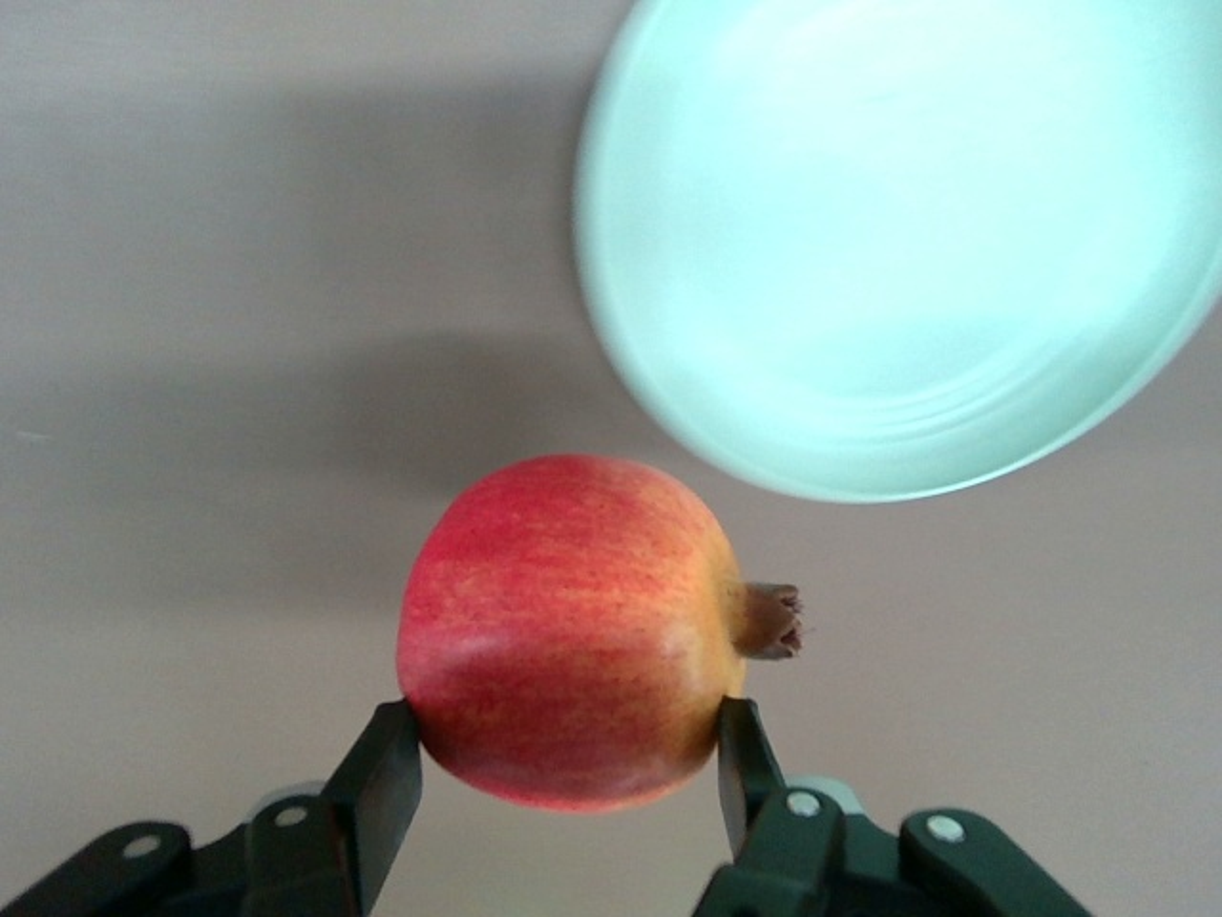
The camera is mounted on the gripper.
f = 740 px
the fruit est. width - 7.1 cm
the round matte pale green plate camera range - 27.2 cm
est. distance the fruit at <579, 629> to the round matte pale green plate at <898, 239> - 21.0 cm
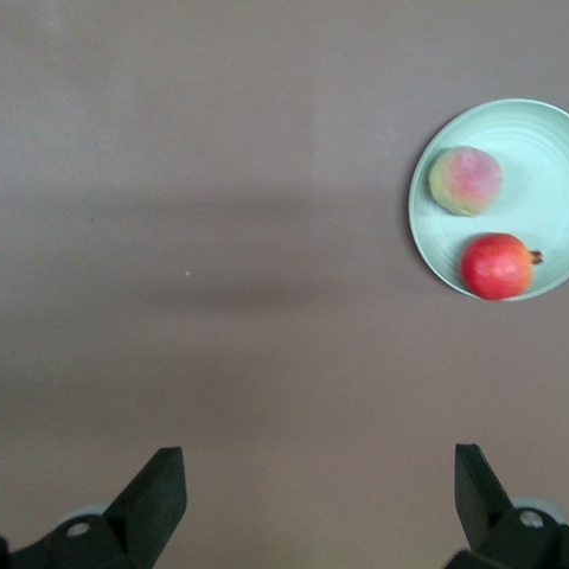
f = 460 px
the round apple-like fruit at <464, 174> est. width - 7.2 cm
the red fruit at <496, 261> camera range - 48.8 cm
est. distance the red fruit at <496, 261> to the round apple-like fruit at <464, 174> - 9.8 cm
